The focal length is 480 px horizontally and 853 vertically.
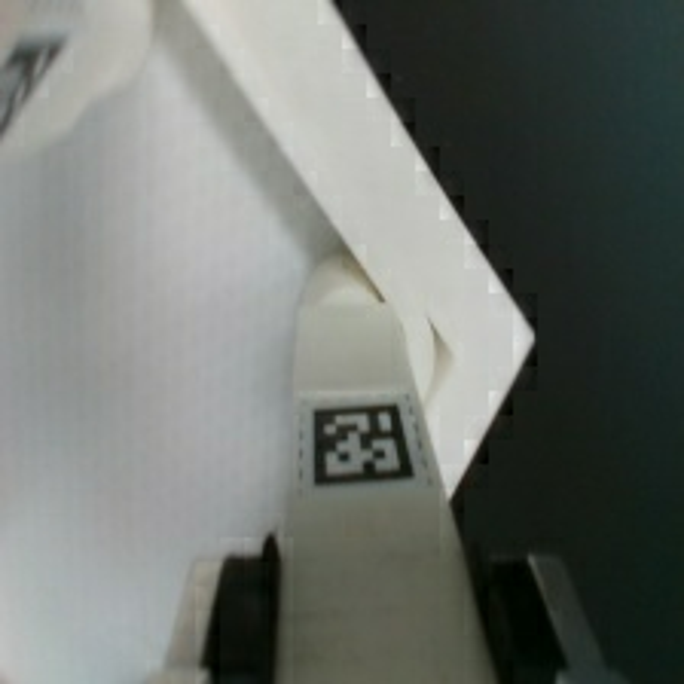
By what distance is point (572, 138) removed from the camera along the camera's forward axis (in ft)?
0.61

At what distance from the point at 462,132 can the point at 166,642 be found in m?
0.17

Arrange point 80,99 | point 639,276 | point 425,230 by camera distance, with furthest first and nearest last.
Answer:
point 639,276 → point 425,230 → point 80,99

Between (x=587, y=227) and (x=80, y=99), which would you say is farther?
(x=587, y=227)

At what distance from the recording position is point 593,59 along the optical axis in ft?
0.59

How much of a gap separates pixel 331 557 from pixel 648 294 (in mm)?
180

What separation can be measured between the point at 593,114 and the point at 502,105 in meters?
0.04

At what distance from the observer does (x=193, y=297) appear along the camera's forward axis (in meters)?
0.18

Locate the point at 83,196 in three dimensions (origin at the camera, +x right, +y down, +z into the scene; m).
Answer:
(-0.094, -0.028, 0.173)

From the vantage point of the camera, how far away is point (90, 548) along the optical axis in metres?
0.20

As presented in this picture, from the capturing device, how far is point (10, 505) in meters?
0.19

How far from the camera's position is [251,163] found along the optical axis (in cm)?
17.5

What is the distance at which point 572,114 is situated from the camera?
0.18 meters

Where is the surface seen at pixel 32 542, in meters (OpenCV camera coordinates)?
(-0.127, 0.046, 0.194)

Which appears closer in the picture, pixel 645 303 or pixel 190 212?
pixel 190 212

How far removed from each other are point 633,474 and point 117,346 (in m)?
0.22

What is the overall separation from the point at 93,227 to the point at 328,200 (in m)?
0.09

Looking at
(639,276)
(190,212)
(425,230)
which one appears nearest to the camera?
(425,230)

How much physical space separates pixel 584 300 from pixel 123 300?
181 mm

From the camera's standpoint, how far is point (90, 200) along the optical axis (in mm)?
173

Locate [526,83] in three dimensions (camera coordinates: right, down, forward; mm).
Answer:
(67, -53, 180)

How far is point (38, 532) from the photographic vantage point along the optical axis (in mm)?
194
